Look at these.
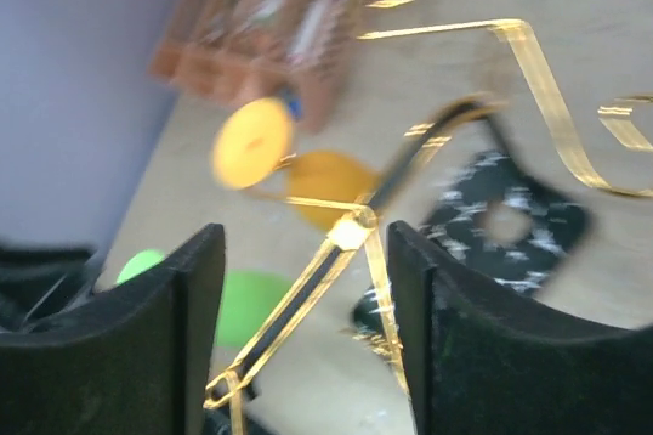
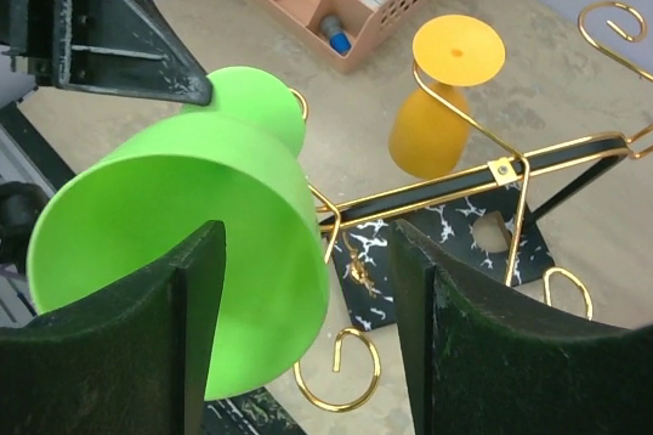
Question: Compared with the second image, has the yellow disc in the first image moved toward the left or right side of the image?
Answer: left

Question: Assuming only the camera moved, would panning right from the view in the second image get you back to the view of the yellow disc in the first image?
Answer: yes

